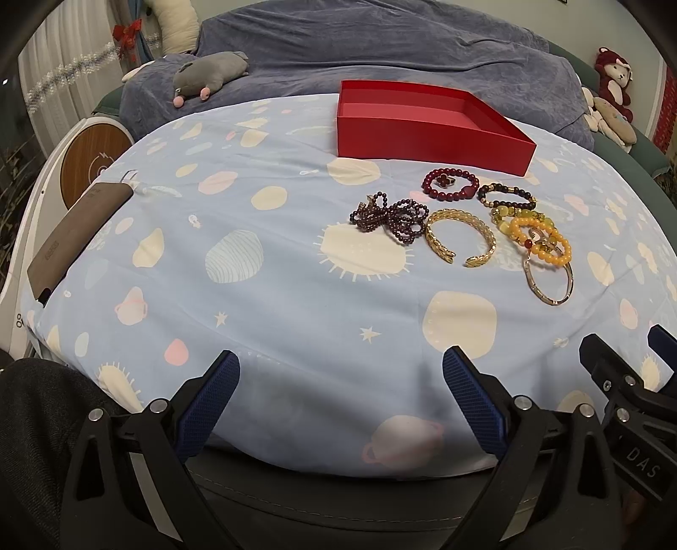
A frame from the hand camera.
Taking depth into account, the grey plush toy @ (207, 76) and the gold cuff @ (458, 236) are 115.2 cm apart.
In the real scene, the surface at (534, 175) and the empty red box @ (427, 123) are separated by 17.8 cm, point to point.
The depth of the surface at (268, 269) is 17.3 cm.
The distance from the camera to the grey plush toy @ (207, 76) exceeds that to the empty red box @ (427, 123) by 51.5 cm.
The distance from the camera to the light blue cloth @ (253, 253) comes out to 18.2 cm.
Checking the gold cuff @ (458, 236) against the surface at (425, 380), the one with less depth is the surface at (425, 380).
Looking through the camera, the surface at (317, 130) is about 32.4 cm away.
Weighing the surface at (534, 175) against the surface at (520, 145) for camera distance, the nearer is the surface at (520, 145).
